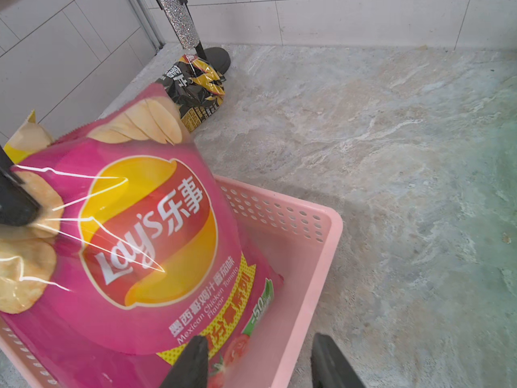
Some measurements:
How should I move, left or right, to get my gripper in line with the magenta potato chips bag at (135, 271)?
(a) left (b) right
a

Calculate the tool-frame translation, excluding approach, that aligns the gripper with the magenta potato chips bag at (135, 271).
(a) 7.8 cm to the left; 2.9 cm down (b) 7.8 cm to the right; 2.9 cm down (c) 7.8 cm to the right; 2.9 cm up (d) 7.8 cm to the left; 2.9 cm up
a

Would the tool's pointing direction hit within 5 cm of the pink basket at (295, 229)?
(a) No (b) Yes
a

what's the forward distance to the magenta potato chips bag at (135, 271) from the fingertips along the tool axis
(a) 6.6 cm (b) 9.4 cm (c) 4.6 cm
a

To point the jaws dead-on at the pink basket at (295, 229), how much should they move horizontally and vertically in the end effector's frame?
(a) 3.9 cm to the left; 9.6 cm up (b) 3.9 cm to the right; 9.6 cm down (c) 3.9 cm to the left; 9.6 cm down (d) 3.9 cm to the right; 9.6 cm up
b

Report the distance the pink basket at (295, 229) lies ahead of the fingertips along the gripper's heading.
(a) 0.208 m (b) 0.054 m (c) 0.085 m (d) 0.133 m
a

